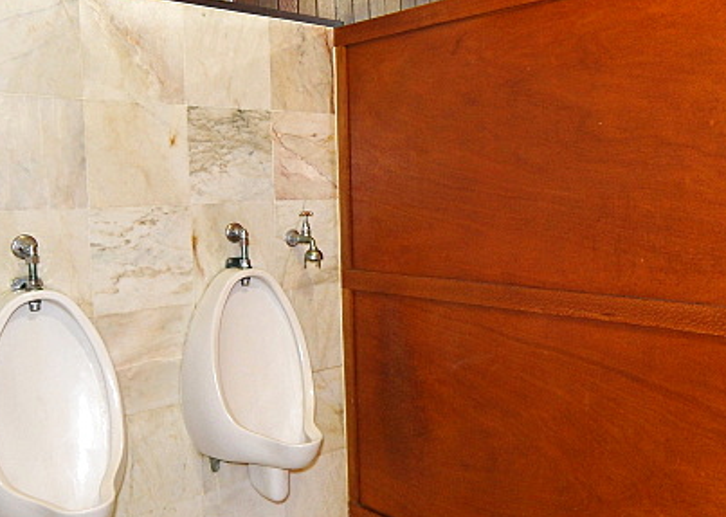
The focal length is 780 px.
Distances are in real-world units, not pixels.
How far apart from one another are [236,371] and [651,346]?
113 centimetres

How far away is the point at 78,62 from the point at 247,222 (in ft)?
2.08

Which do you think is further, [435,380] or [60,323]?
[435,380]

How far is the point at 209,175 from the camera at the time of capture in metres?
2.20

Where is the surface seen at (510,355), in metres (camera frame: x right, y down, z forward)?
(0.40, 0.26, 2.08)

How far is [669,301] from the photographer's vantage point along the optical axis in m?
1.69

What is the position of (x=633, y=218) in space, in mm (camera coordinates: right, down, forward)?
(611, -91, 1747)

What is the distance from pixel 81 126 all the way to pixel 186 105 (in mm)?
299

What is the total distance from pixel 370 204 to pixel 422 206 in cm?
23

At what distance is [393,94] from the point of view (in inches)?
91.3

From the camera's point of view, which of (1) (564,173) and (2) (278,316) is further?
(2) (278,316)

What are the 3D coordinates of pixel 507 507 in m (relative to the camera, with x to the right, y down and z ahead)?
(0.40, 0.68, 2.15)

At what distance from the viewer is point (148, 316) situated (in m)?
2.08

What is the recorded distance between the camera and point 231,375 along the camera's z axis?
2232 mm

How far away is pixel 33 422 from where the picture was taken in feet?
6.04

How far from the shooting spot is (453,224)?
218 centimetres

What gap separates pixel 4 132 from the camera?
183 centimetres

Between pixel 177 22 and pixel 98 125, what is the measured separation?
37 centimetres

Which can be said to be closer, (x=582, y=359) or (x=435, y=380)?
(x=582, y=359)

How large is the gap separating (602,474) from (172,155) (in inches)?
53.9

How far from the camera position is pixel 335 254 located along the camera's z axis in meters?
2.54
